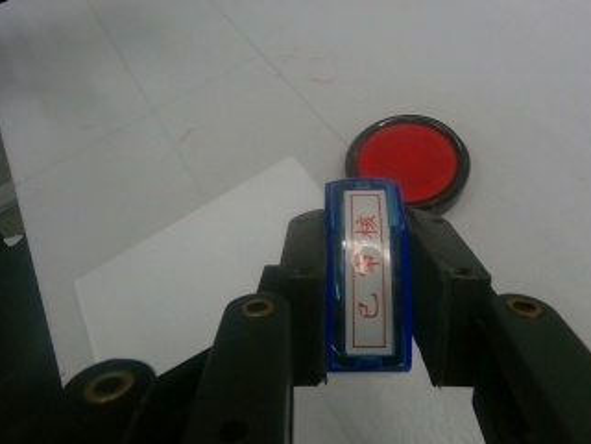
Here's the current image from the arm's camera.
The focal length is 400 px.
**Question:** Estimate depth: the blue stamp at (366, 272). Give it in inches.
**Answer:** Close to 3.4 in.

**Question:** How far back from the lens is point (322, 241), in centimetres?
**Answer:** It's roughly 8.9 cm from the lens.

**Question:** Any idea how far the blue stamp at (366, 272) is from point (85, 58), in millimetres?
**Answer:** Around 360 mm.

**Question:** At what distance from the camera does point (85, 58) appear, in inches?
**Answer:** That's 13.8 in.

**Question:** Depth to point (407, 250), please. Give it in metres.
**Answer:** That's 0.088 m.

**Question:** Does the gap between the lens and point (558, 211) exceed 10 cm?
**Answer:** Yes

